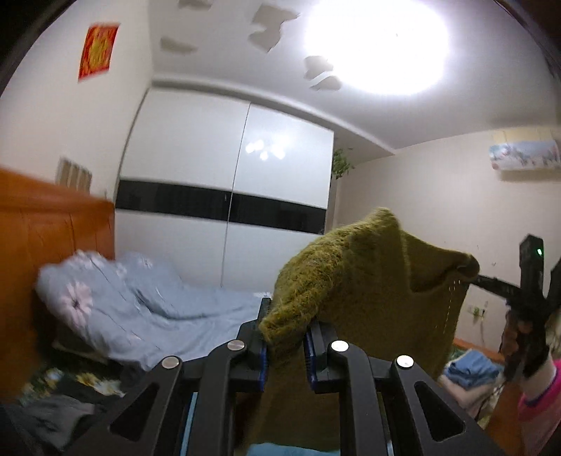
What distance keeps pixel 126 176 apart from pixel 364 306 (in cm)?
205.1

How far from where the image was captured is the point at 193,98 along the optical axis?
159.6 cm

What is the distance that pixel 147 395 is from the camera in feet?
0.158

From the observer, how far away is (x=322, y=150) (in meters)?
2.220

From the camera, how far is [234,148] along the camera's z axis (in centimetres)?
183.4

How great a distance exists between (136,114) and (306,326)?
90.71 inches

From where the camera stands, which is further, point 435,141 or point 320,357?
point 435,141

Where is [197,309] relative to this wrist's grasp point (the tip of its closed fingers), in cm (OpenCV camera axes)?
(-45.2, 29.7, 90.6)

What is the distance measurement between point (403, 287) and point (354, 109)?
8.262ft

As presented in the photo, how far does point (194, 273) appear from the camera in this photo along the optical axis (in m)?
1.770

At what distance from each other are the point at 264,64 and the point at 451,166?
7.581 feet

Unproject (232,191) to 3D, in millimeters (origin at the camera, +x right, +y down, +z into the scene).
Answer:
(-465, -499, 1871)

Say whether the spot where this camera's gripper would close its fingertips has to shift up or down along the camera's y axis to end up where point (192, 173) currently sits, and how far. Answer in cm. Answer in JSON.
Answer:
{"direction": "up", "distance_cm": 67.7}

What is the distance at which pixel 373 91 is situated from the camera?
5.140 feet

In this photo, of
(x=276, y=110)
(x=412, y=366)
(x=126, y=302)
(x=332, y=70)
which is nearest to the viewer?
(x=412, y=366)

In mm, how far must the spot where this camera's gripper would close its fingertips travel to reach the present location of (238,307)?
1165

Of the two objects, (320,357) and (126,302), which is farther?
(126,302)

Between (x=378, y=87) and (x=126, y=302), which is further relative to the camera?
(x=378, y=87)

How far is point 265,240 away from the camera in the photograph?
205.2 centimetres

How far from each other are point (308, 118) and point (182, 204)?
5.573ft

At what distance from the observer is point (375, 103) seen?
5.795 feet

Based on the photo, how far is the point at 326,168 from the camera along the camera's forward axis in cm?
226.9

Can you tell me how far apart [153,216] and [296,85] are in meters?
1.844

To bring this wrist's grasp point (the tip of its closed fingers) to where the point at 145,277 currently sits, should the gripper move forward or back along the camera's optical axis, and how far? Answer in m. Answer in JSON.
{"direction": "forward", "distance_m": 0.825}

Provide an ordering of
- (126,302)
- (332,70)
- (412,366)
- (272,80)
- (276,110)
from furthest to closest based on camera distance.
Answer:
(276,110)
(272,80)
(332,70)
(126,302)
(412,366)

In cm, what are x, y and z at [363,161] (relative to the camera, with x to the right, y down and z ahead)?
(134.6, -142.4, 325.8)

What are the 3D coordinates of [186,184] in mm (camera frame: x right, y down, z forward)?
(-848, -538, 1690)
